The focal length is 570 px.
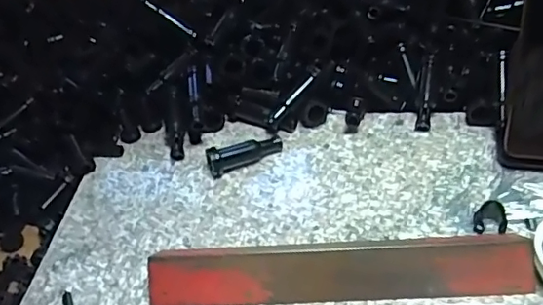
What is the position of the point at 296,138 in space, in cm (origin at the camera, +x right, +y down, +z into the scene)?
(2.3, -1.2, 51.5)

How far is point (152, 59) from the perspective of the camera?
1.820 ft

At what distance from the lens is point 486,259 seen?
377mm

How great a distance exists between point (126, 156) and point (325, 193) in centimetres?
19.1

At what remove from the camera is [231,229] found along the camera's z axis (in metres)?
0.446

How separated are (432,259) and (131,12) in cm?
43.4

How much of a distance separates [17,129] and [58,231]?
0.124 m

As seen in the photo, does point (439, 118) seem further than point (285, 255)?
Yes

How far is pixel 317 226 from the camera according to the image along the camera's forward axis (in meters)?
0.438

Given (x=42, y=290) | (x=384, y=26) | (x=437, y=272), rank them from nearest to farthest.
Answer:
1. (x=437, y=272)
2. (x=42, y=290)
3. (x=384, y=26)

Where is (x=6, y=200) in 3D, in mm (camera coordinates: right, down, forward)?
(-237, 43, 505)

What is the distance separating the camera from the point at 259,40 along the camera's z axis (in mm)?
532

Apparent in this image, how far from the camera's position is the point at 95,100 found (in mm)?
530

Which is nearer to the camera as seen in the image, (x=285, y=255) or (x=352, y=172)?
(x=285, y=255)

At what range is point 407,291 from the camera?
0.384 meters

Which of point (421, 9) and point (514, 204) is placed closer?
point (514, 204)

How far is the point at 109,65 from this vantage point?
1.760 feet

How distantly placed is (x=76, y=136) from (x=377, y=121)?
11.03 inches

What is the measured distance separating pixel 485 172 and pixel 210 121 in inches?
9.83

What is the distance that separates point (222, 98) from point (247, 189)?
0.107 metres

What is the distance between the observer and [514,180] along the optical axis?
452mm

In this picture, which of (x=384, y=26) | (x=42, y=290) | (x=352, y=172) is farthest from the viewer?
(x=384, y=26)

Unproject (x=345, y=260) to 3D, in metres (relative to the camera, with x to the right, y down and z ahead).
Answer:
(0.051, 0.074, 0.388)
